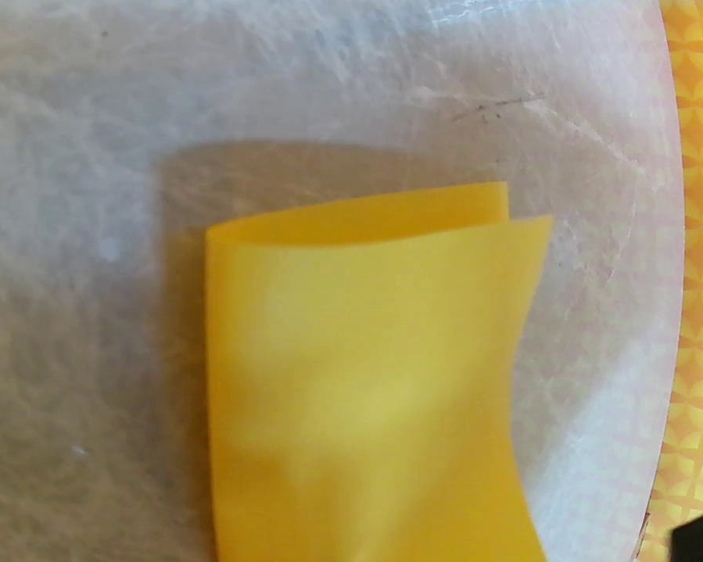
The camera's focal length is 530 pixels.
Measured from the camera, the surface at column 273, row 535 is 8 centimetres away.
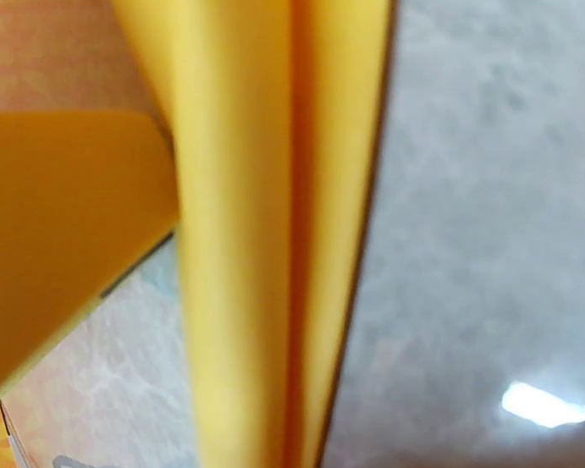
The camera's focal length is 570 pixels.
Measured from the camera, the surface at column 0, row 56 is 20 centimetres away.
